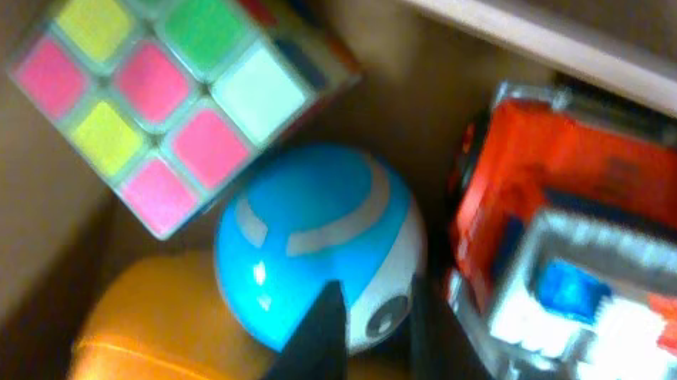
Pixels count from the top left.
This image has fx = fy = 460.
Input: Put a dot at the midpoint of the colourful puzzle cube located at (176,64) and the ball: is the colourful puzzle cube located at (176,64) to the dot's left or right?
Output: left
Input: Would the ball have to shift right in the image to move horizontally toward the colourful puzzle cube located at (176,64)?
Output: no
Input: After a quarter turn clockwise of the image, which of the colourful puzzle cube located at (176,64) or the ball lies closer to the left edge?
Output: the ball
